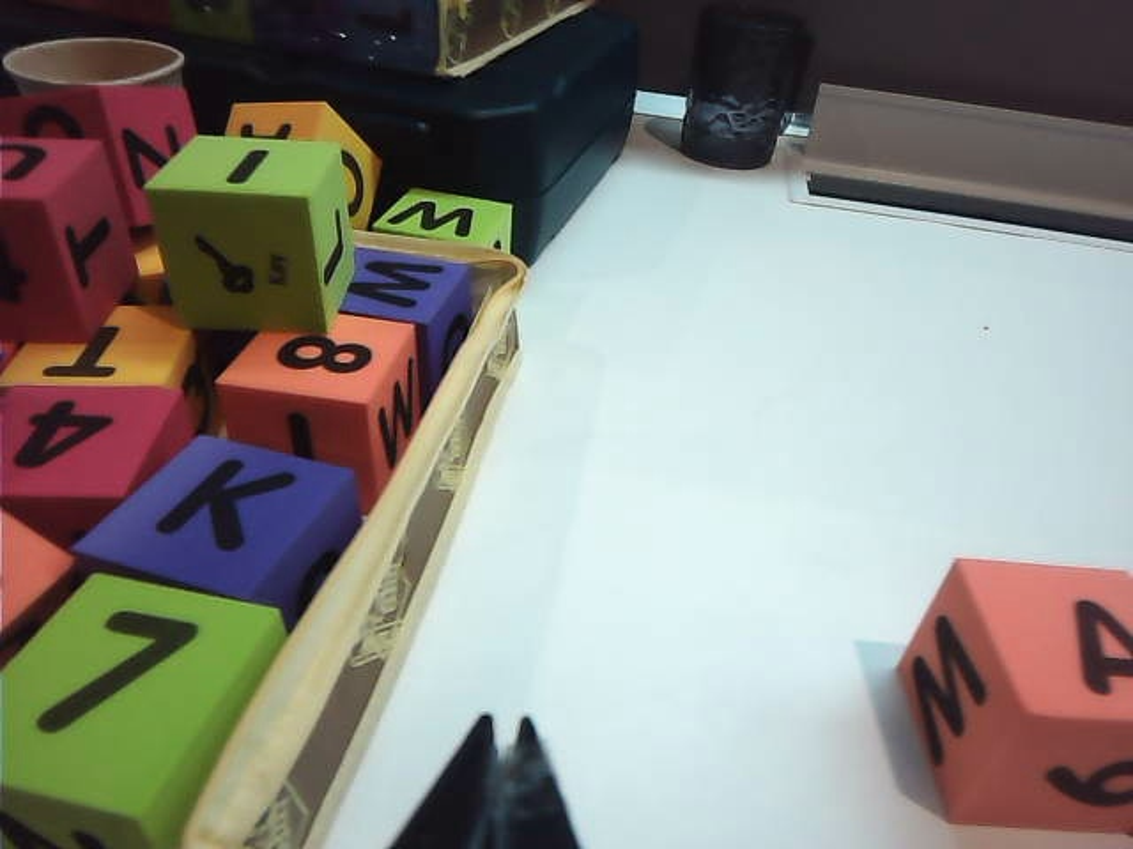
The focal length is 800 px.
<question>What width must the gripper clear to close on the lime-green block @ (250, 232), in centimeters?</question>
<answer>6.6 centimeters</answer>
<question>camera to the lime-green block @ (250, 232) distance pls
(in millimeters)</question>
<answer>257 millimeters</answer>
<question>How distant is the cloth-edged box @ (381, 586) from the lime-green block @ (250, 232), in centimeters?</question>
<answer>12.5 centimeters</answer>
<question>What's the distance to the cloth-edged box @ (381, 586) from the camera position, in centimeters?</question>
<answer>21.2 centimeters</answer>
